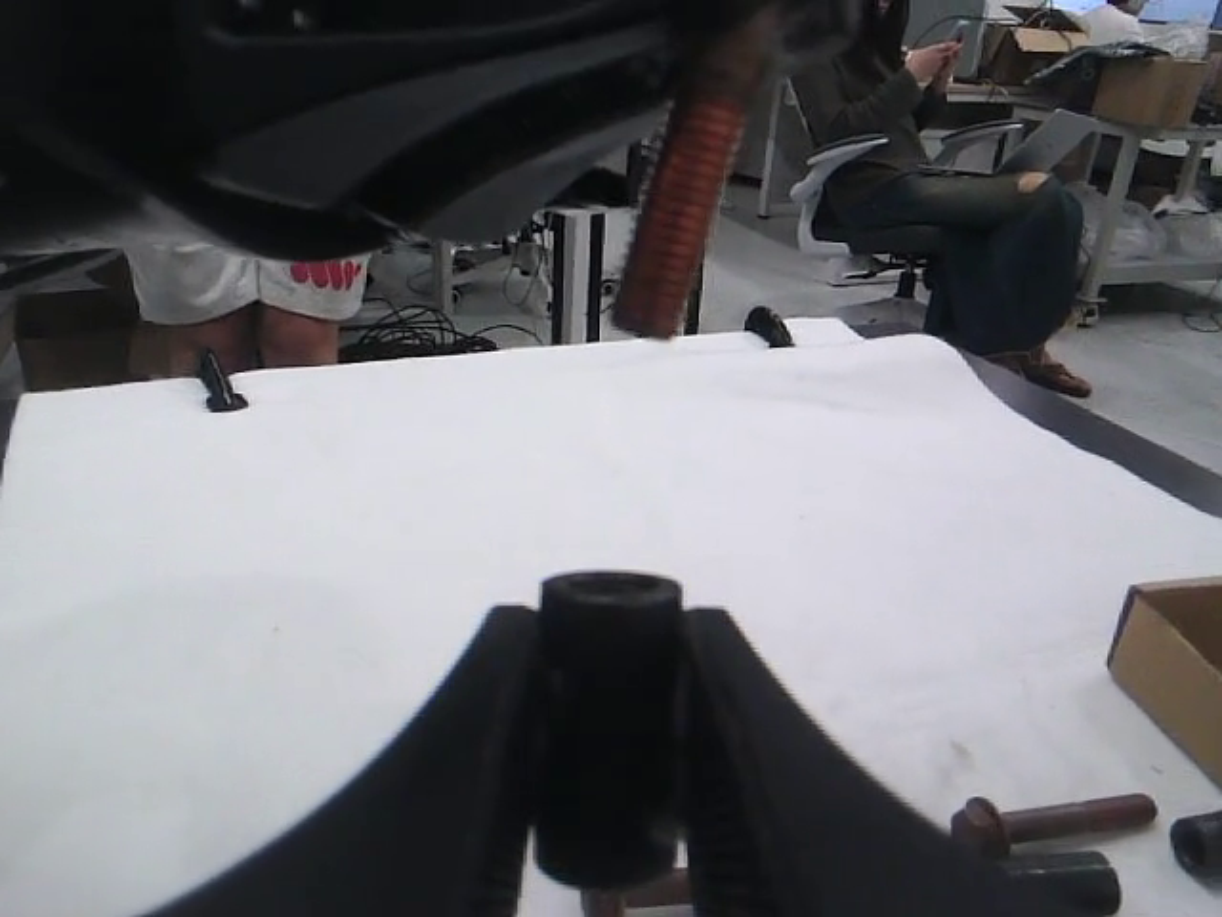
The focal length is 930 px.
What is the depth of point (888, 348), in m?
0.698
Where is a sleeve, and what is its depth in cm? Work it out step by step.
Location: (606, 746)
Edges: (541, 728), (680, 733)
Size in pixels = sqrt((680 - 541)^2 + (733 - 728)^2) = 139 px
Physical size: about 1.6 cm
Depth = focal length * physical size / size in pixels = 930 * 1.6 / 139 = 10.7 cm
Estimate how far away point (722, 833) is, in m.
0.087
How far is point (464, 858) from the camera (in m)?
0.065
